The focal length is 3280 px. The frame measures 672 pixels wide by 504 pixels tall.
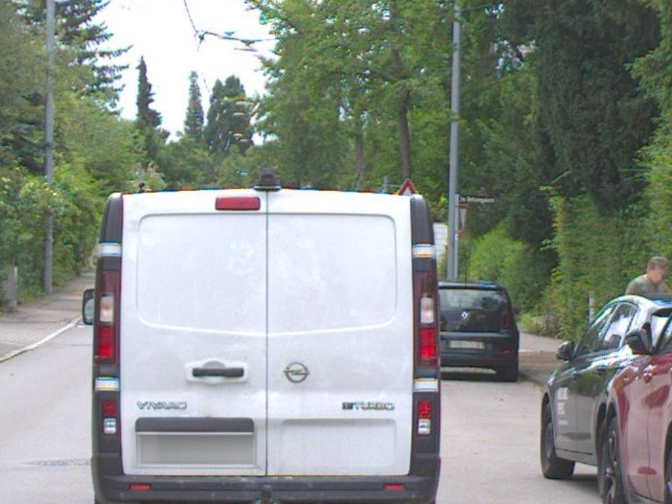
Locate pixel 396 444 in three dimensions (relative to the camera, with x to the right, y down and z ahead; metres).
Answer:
(0.30, 0.96, 16.57)

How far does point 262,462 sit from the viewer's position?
54.3ft

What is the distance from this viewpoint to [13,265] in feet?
252

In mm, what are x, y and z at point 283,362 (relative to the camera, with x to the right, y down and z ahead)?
(-265, 554, 16528)

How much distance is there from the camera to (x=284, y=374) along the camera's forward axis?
1653 cm

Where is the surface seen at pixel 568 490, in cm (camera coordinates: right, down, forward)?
(165, 167, 2315)

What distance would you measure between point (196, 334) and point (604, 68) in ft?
112

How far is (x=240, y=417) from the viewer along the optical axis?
54.2 ft

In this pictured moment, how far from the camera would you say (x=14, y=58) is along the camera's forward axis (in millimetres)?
77369

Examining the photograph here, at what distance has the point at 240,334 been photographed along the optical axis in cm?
1657

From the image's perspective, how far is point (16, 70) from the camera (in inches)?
3101

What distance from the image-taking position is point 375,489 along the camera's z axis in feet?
54.0

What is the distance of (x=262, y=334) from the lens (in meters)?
16.6
